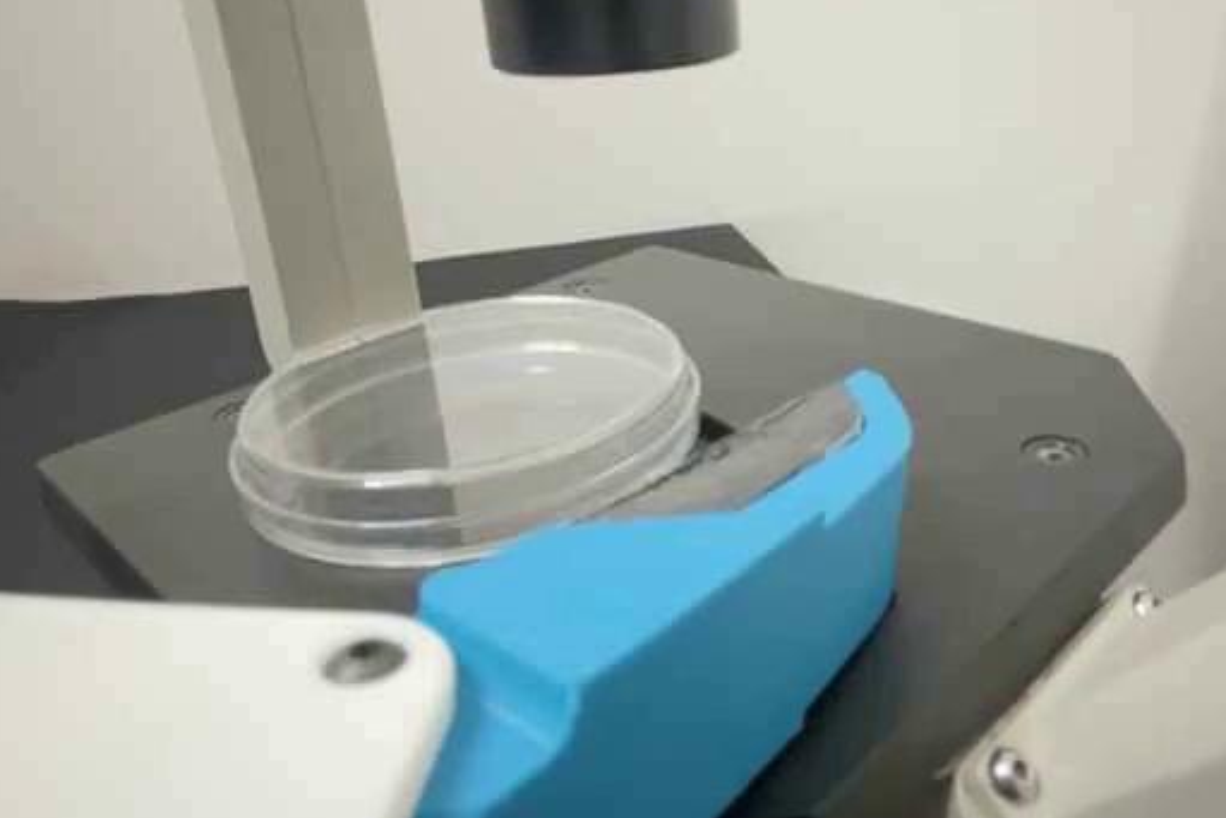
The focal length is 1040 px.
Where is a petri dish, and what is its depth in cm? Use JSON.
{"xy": [485, 423], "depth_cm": 22.7}
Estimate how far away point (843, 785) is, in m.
0.126
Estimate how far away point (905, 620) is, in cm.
15.3
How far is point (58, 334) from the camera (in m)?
0.876
